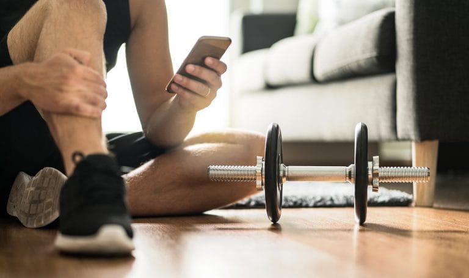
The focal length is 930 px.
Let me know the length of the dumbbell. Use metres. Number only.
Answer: 0.39
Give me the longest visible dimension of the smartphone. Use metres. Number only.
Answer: 0.14
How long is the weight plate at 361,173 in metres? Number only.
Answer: 0.17
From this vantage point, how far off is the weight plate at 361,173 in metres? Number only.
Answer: 1.56
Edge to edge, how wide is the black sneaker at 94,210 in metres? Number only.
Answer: 0.09
